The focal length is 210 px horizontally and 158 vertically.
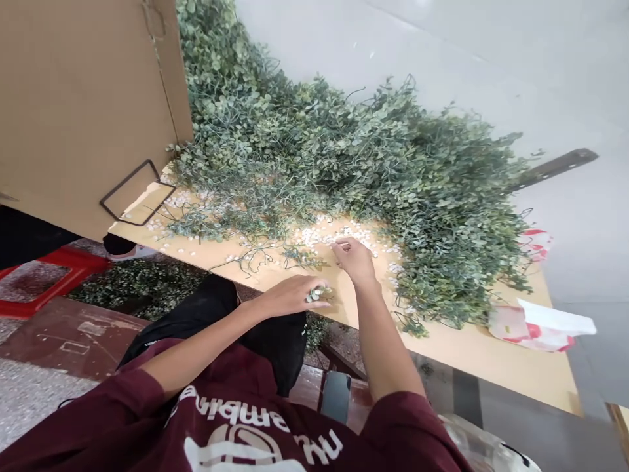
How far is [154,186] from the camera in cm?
40.1

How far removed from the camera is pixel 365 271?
1.375ft

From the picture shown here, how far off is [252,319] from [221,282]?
0.995ft

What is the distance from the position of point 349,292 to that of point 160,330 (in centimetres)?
44.3

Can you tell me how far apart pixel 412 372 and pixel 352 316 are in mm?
138

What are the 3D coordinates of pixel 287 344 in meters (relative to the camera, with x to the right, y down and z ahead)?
(-0.067, 0.344, 0.493)

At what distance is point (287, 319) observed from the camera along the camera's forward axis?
53.4 centimetres

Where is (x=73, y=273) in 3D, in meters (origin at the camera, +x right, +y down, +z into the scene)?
(-1.035, 0.219, 0.705)

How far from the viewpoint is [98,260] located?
2.776 ft

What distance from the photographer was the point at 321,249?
1.660 feet

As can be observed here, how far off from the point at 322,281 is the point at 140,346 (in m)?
0.456

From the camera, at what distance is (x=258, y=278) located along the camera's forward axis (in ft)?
1.350

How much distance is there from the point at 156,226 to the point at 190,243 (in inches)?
3.29

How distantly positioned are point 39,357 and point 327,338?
112.2 centimetres

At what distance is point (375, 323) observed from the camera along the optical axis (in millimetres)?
366

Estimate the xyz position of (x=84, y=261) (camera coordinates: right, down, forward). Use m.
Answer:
(-1.107, 0.162, 0.799)

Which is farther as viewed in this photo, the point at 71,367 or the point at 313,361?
the point at 313,361

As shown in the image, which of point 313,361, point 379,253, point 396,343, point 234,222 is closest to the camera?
point 396,343

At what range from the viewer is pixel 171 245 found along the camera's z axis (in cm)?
36.5

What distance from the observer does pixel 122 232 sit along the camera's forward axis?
346 mm

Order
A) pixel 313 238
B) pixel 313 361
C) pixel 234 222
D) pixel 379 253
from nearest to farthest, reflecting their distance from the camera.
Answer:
pixel 234 222 → pixel 313 238 → pixel 379 253 → pixel 313 361

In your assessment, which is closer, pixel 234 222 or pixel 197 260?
pixel 197 260

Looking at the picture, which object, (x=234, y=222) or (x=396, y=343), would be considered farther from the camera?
(x=234, y=222)
